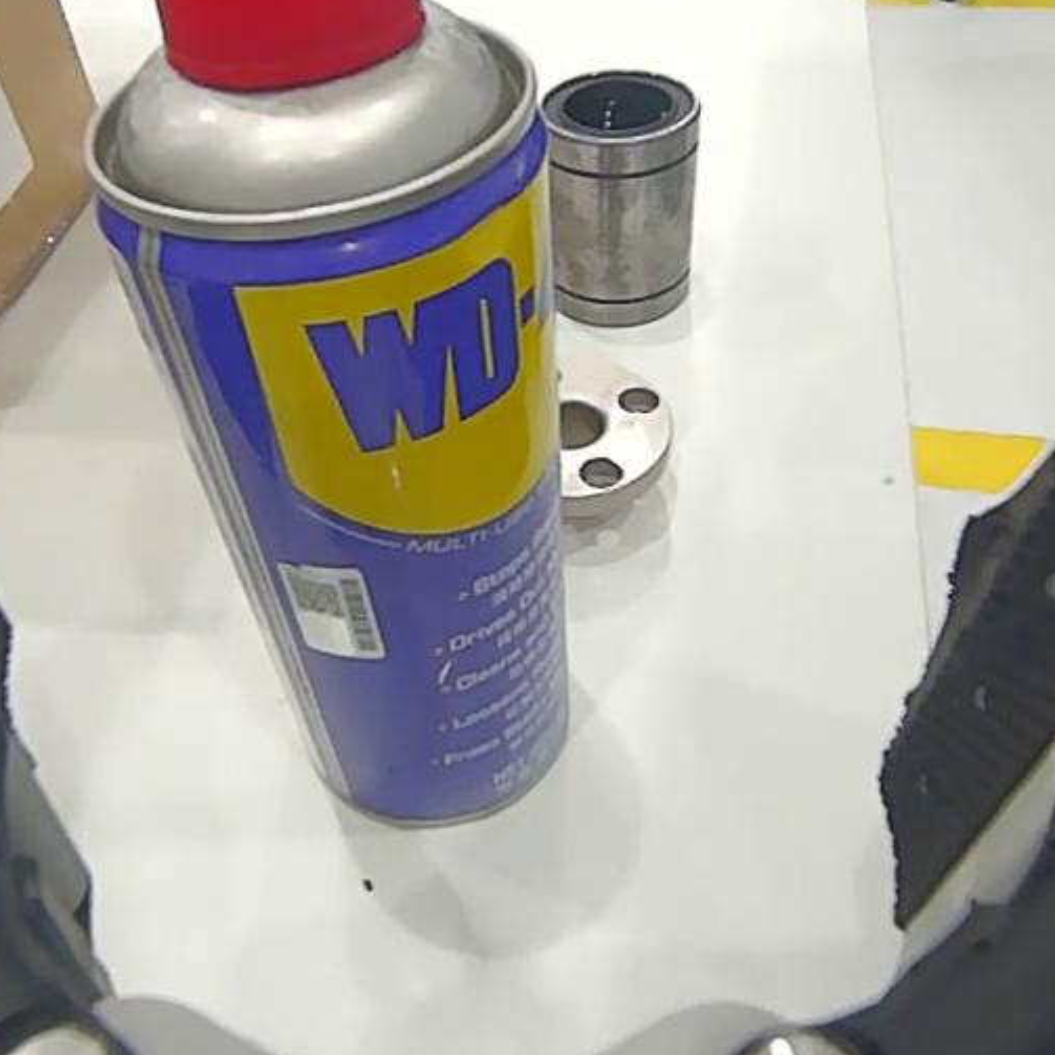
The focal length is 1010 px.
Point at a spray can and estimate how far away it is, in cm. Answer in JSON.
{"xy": [317, 179], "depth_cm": 12.1}
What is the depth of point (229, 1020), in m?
0.199
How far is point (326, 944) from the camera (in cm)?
20.9
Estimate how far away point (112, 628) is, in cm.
27.5
